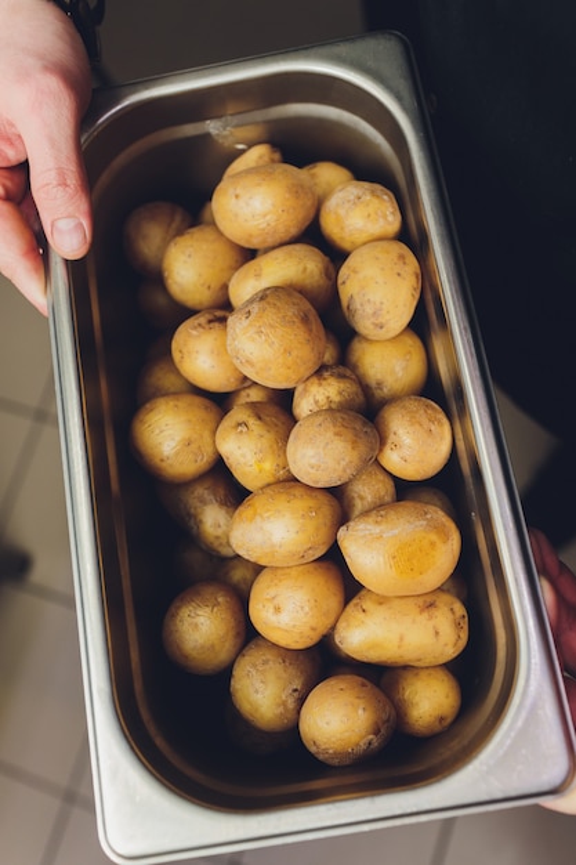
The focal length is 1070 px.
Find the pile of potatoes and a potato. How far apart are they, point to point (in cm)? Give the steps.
Pile of potatoes: at (300, 458), depth ~ 45.7 cm
Potato: at (404, 629), depth ~ 45.1 cm
Difference across the image ~ 8.4 cm
Depth difference = 45.7 - 45.1 = 0.6 cm
Total distance = sqrt(difference across the image**2 + depth difference**2) = sqrt(8.4**2 + 0.6**2) = 8.4 cm
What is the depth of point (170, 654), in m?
0.480
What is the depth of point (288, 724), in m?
0.472
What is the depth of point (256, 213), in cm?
49.7
